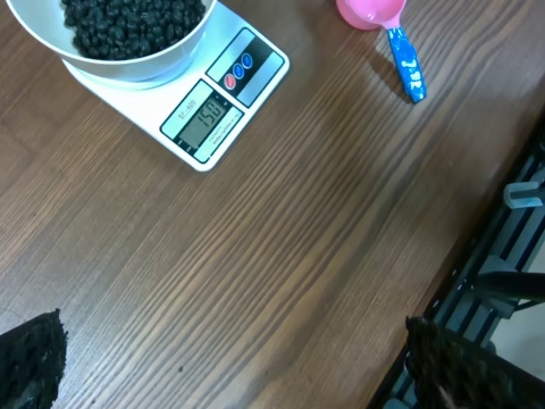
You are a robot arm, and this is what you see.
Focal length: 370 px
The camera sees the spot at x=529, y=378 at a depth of 7 centimeters.
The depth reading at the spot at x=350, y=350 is 37 centimeters.
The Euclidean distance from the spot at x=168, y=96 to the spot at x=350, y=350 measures 30 centimeters.
